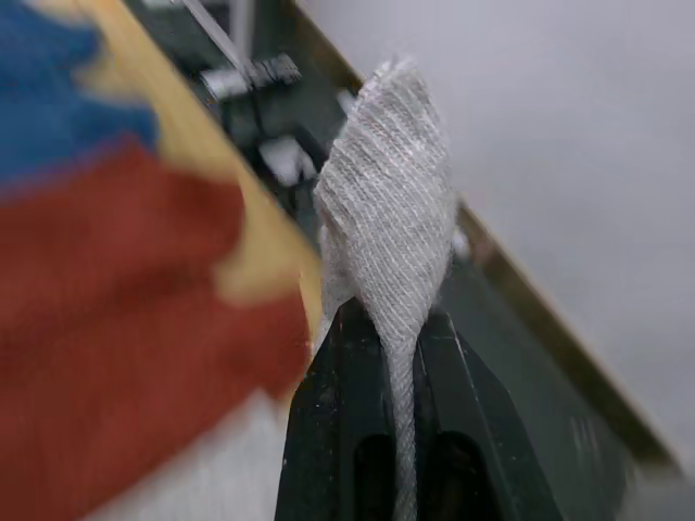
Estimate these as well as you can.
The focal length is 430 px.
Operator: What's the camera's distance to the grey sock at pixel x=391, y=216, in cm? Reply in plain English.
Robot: 7.2 cm, roughly.
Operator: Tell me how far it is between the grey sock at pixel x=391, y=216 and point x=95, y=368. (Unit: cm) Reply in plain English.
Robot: It comes to 15.9 cm.
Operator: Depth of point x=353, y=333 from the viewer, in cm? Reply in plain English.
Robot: Looks like 7.0 cm.
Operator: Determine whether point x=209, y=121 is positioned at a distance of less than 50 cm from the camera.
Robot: yes
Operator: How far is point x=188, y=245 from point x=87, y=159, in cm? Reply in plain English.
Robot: They're about 7.7 cm apart.
